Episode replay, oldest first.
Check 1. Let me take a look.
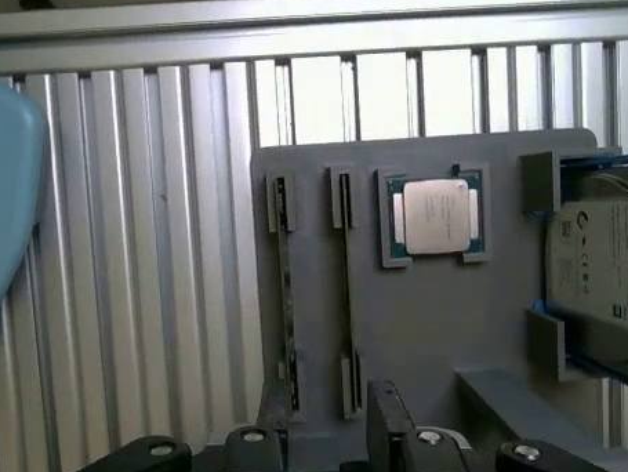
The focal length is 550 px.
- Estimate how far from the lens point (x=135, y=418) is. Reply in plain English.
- I'd say 33.6 cm.
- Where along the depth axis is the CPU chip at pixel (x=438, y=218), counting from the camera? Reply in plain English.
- The camera is 31.7 cm from the CPU chip at pixel (x=438, y=218).
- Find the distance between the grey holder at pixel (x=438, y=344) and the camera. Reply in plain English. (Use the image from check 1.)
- Roughly 33.6 cm from the viewpoint.
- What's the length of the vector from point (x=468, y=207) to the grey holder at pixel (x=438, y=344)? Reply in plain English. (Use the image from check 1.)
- I'd say 8.5 cm.
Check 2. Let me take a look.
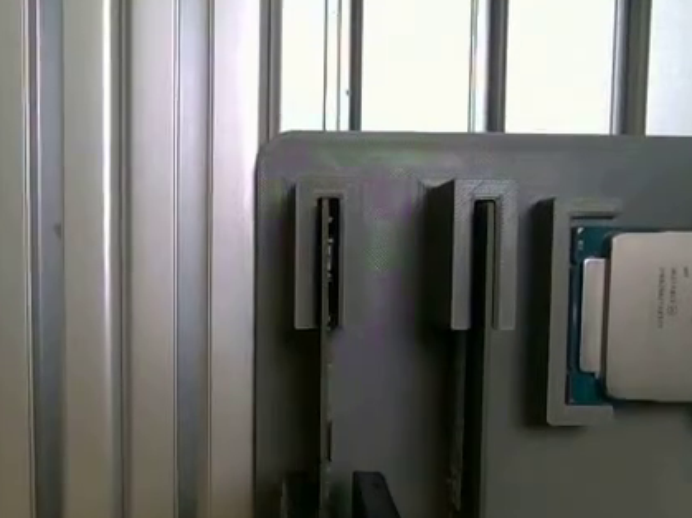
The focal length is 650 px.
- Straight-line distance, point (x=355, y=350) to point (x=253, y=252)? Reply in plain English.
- 3.9 cm
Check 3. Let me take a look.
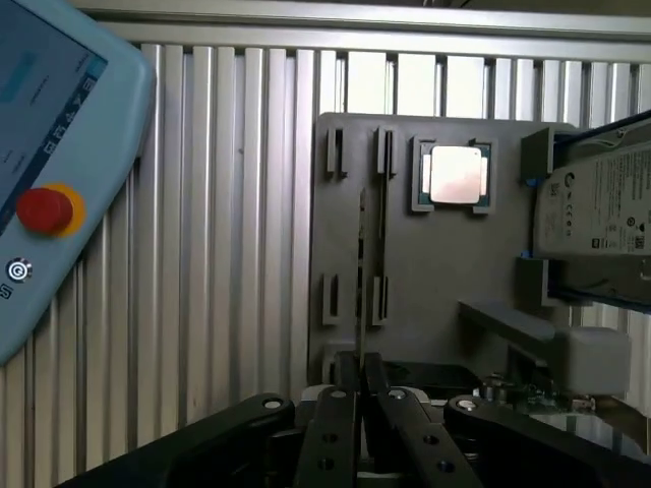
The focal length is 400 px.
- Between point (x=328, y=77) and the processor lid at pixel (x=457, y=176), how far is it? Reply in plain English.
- Somewhere around 12.7 cm.
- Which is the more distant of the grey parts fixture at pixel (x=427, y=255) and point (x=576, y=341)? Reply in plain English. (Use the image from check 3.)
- The grey parts fixture at pixel (x=427, y=255) sits farther back.
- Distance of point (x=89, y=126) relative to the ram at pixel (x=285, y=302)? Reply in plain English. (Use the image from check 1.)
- roughly 16.3 cm
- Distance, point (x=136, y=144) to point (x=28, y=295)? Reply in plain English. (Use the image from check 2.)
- Roughly 5.1 cm.
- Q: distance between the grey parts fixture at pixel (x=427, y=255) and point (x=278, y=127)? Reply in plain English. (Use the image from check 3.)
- It comes to 15.5 cm.
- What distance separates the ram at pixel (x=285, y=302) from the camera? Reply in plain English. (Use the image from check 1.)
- It's about 31.5 cm away.
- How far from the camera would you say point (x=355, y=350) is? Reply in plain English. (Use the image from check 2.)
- I'd say 17.3 cm.
